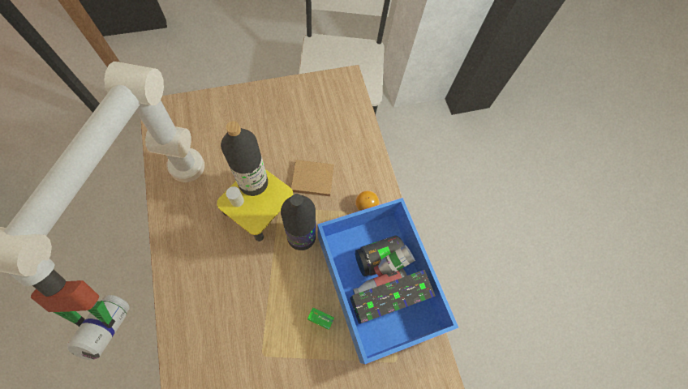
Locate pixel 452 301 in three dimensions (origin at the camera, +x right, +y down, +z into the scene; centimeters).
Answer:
(57.7, 57.3, 208.5)

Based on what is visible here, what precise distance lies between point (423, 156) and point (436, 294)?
144.3 cm

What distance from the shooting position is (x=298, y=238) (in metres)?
1.058

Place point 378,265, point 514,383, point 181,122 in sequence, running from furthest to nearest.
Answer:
1. point 514,383
2. point 181,122
3. point 378,265

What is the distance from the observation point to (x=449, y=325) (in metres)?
1.047

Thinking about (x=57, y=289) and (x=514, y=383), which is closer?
(x=57, y=289)

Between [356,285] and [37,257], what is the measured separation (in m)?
0.758

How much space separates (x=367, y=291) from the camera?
1024 mm

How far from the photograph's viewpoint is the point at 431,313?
1.134m

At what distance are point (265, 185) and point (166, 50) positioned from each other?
6.388ft

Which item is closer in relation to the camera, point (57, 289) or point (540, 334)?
point (57, 289)

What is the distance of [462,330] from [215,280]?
55.70 inches

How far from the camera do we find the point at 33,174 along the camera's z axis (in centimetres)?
220.1

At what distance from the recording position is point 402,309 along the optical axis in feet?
3.713

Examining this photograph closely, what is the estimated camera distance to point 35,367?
1844 mm

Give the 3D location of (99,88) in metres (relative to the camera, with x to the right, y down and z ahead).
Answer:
(-1.526, -0.660, 2.439)

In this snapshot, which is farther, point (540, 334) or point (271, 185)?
point (540, 334)

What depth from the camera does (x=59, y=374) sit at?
1.841 metres

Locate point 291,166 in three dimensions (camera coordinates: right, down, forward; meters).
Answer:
(-0.172, -0.092, 1.285)

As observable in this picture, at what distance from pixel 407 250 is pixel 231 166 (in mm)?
510

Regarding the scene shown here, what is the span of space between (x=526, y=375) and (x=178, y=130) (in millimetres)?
1973

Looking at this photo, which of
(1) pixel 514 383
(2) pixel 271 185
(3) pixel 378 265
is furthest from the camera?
(1) pixel 514 383

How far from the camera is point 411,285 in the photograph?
103.7cm
